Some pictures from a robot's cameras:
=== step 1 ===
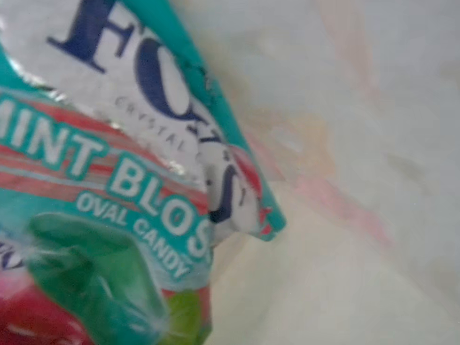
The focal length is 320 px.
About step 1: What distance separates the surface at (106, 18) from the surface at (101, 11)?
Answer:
A string stretched from the surface at (106, 18) to the surface at (101, 11) would measure 2 mm.
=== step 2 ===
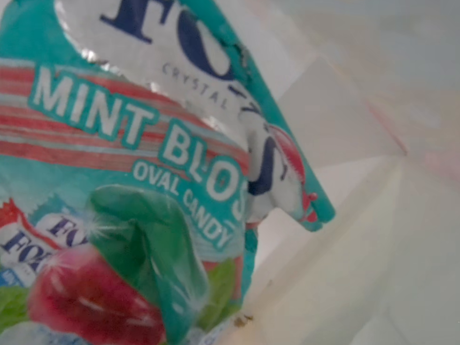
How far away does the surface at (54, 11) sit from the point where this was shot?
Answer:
Seen from the camera, the surface at (54, 11) lies at a depth of 68 mm.
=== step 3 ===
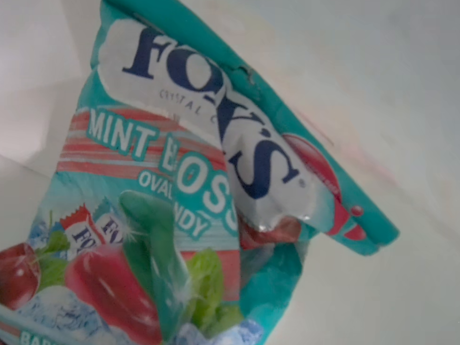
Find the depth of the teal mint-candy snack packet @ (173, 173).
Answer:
The teal mint-candy snack packet @ (173, 173) lies at roughly 101 mm from the camera.
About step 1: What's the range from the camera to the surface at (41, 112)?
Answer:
The camera sees the surface at (41, 112) at a depth of 71 mm.
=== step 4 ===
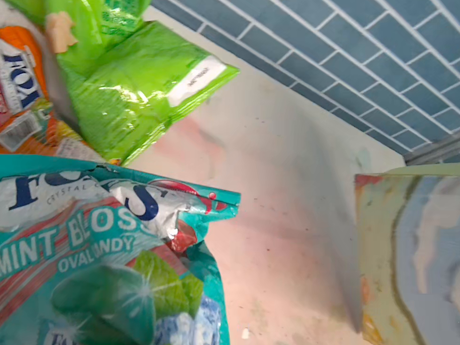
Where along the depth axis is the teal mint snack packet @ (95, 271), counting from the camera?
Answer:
Along the camera's viewing axis, the teal mint snack packet @ (95, 271) is 93 mm out.
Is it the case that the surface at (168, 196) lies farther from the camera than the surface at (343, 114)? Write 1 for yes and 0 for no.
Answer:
0
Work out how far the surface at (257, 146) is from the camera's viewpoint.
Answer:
The depth of the surface at (257, 146) is 486 mm.
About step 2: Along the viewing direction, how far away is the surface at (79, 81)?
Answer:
Looking through the camera, the surface at (79, 81) is about 74 mm away.
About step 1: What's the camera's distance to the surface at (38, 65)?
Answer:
The camera sees the surface at (38, 65) at a depth of 67 mm.
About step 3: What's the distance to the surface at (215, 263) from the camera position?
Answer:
The image puts the surface at (215, 263) at a depth of 98 mm.
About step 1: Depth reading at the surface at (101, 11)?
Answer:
The camera sees the surface at (101, 11) at a depth of 71 mm.
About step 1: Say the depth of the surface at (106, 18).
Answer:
The depth at the surface at (106, 18) is 72 mm.
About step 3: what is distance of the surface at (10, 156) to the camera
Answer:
The camera is separated from the surface at (10, 156) by 147 mm.
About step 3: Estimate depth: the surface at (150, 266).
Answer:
The depth of the surface at (150, 266) is 100 mm.
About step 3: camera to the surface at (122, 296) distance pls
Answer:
The depth at the surface at (122, 296) is 100 mm.
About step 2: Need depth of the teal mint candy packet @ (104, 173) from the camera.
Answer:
The z-distance from the camera to the teal mint candy packet @ (104, 173) is 86 mm.
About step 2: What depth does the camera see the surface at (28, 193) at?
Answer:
The image puts the surface at (28, 193) at a depth of 81 mm.
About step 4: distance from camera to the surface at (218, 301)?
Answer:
Seen from the camera, the surface at (218, 301) lies at a depth of 114 mm.
